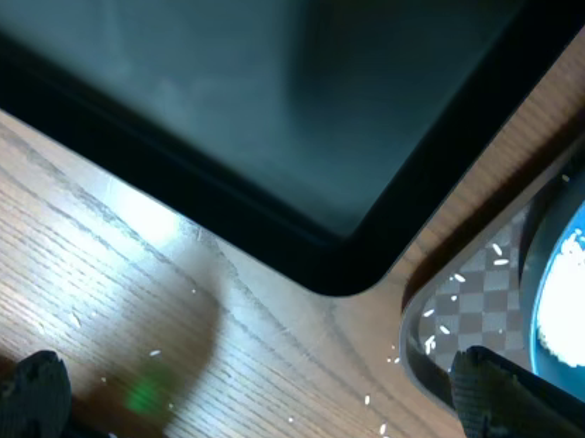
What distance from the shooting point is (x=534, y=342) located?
0.815ft

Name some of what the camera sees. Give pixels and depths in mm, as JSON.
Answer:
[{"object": "black tray", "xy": [226, 86], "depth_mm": 214}, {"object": "table", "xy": [14, 241], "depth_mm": 242}]

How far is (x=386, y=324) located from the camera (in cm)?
26.1

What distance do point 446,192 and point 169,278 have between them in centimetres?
14.9

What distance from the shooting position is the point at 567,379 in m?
0.261

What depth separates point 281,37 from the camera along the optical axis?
207 mm

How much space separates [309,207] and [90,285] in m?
0.131

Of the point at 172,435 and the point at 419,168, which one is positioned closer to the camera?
the point at 419,168

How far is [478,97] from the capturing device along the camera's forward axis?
0.694ft

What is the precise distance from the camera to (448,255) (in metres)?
0.247

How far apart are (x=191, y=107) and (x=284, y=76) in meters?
0.047

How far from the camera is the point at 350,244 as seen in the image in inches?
9.37

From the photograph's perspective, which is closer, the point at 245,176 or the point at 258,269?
the point at 245,176

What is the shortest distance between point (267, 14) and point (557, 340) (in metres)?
0.223

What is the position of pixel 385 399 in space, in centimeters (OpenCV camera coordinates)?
(5.5, 10.7, 27.9)

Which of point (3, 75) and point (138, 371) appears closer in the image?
point (3, 75)

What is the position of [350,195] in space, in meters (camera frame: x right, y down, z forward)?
(0.028, -0.012, 0.232)

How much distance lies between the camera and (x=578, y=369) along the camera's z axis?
261mm
